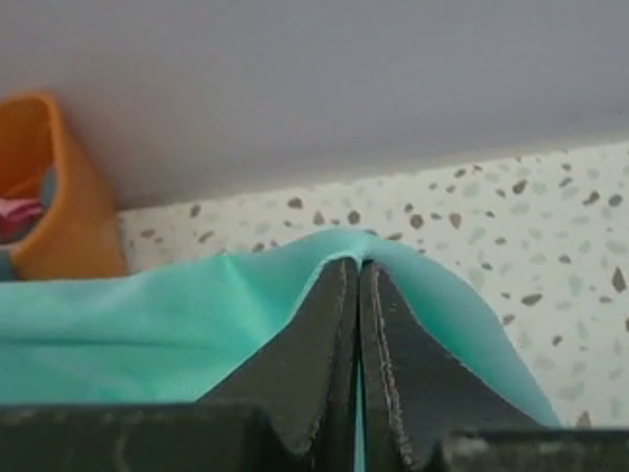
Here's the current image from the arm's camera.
Give me the range from the camera to the surface at 76,84.
A: 841 mm B: 1284 mm
A: 841 mm
Give me the range from the camera to the surface at 262,72.
A: 522 mm B: 791 mm
B: 791 mm
Give me the range from the camera to the surface at 140,196.
A: 953 mm B: 636 mm
A: 953 mm
Give me the range from the camera to the surface at 316,293.
A: 124 mm B: 340 mm C: 75 mm D: 205 mm
A: 124 mm
